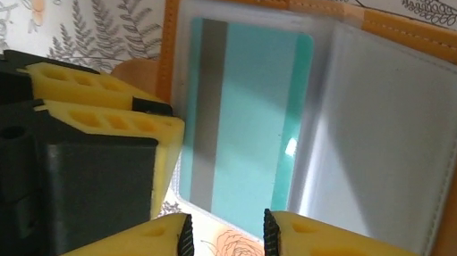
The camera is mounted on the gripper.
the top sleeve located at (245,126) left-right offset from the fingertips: Right by 0.8 cm
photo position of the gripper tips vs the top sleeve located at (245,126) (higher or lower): Lower
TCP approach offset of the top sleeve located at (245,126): 5.1 cm
